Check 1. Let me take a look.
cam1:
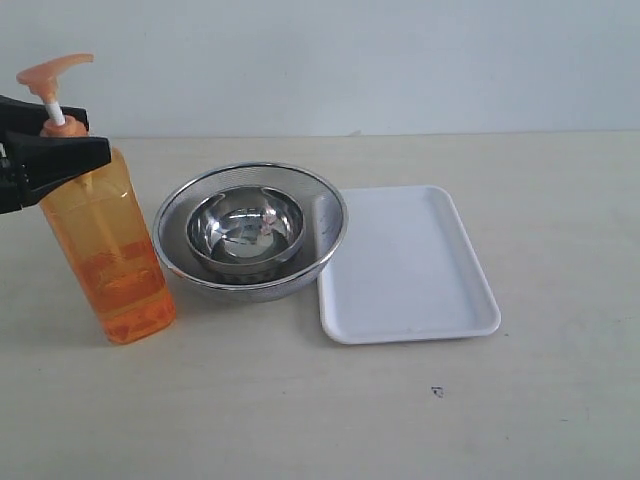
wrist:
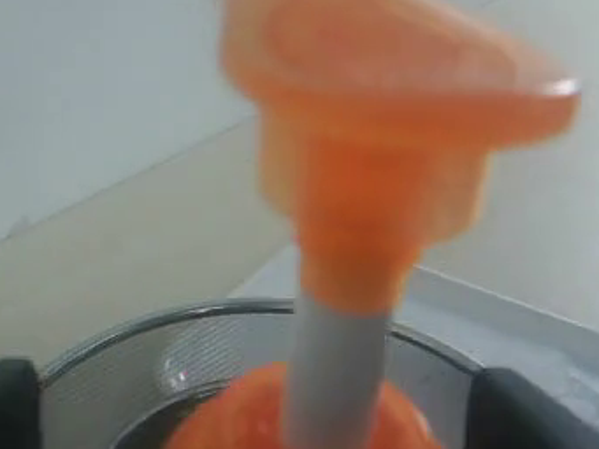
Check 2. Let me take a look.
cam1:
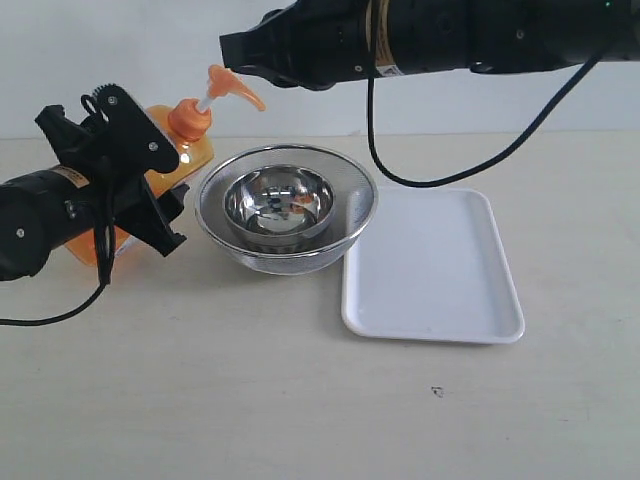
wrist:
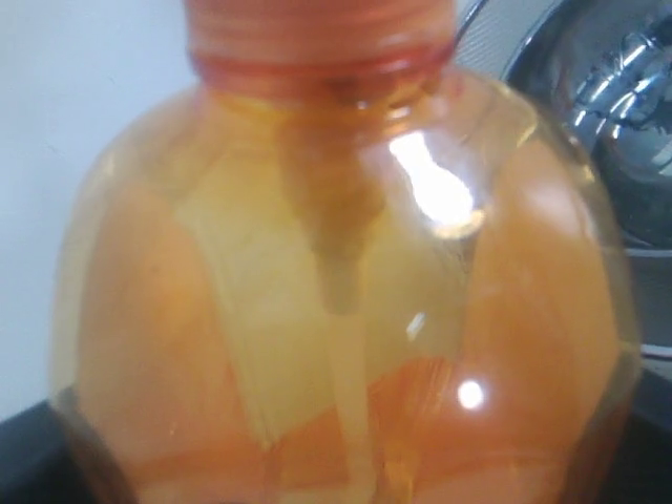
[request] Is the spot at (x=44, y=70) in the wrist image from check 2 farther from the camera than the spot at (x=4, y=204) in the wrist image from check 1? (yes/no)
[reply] No.
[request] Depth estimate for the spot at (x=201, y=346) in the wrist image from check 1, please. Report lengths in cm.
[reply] Approx. 39.5 cm.
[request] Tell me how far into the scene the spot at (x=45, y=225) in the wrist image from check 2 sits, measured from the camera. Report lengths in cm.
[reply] Approx. 38.1 cm.
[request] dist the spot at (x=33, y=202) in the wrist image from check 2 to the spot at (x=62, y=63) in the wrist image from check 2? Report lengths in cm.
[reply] Approx. 10.1 cm.
